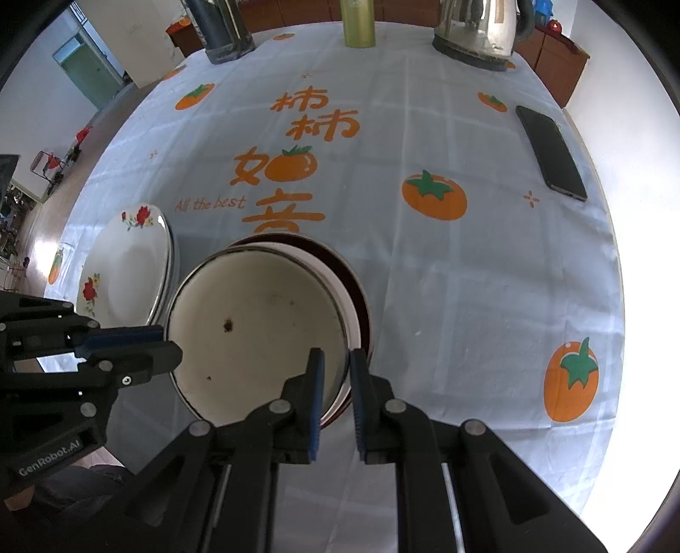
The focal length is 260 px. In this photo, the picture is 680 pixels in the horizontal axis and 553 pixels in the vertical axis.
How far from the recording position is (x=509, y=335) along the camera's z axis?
0.588ft

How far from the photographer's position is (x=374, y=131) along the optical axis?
0.822ft

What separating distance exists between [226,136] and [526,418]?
0.46 m

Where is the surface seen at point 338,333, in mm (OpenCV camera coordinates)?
(3, 22, 134)

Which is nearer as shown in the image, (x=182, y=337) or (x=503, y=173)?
(x=182, y=337)

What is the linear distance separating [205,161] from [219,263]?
227 mm

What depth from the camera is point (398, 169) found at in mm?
233

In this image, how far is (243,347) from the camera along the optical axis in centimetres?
16.7

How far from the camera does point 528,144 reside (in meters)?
0.23

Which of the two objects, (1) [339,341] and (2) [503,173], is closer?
(1) [339,341]

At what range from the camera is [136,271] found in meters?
0.23

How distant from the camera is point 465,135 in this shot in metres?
0.24

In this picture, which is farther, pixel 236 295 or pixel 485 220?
pixel 485 220

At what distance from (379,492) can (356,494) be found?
0.02 metres

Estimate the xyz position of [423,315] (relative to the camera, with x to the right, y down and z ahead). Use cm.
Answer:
(7.1, 1.9, 19.4)

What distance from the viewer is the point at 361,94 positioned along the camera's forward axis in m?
0.27

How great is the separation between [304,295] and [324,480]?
152mm
